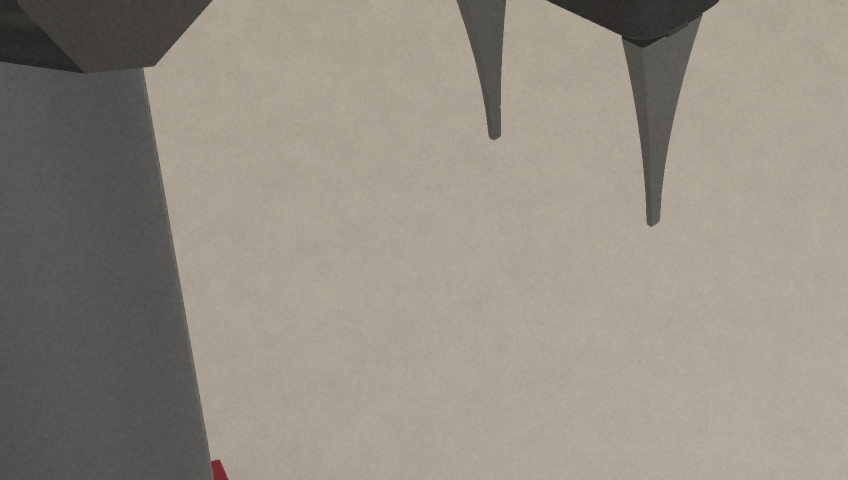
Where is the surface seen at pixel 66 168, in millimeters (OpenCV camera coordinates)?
(-53, -11, 275)

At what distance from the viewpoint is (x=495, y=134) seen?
2.768 ft

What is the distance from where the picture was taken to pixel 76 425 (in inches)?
11.82

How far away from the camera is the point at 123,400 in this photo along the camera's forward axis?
0.307 metres

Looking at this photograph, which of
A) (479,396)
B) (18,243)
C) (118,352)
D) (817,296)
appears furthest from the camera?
(817,296)

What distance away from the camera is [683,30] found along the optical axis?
724 mm

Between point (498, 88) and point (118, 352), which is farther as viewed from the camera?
point (498, 88)

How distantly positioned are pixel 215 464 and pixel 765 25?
0.549 m

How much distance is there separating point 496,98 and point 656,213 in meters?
0.099

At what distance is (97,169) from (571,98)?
2.807ft

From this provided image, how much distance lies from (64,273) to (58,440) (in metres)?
0.032

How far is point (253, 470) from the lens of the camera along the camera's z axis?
2.771 ft

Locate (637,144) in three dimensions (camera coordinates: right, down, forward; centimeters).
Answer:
(12.4, -5.5, 107.5)

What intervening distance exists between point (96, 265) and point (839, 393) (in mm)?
646

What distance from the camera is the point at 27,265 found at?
27.8cm

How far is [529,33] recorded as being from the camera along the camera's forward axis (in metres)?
1.192

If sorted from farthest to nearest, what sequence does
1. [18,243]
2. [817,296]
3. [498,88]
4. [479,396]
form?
1. [817,296]
2. [479,396]
3. [498,88]
4. [18,243]

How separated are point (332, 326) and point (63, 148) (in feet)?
2.178

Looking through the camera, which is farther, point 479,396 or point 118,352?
point 479,396

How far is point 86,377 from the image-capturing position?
29.7 centimetres

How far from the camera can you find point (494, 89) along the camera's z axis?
2.723 ft

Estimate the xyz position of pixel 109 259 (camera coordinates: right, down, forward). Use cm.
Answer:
(-4.9, 0.3, 29.0)
